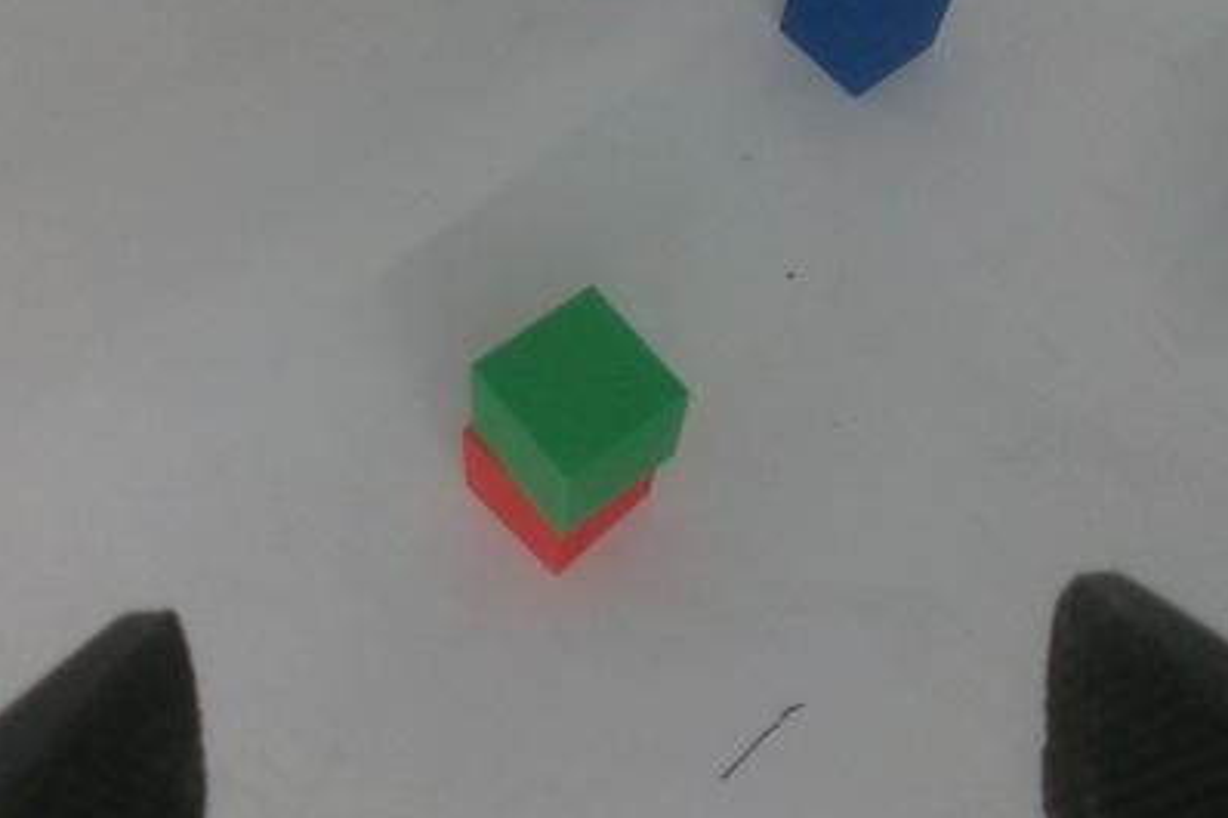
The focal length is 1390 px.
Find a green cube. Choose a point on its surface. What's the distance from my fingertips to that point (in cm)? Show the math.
Where the fingertips would meet: pixel (645, 688), depth ≈ 11.9 cm
Green cube: pixel (575, 393), depth ≈ 42.0 cm
Forward = object depth − fingertip depth = 42.0 − 11.9 = 30.1 cm
Right of the fingertips ≈ -1.2 cm
Down from the fingertips ≈ -1.6 cm
Total distance = √(forward² + right² + down²) = √(30.1² + (-1.2)² + (-1.6)²) = 30.2 cm
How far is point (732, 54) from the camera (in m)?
0.64
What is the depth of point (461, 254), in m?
0.59
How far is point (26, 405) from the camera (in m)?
0.55
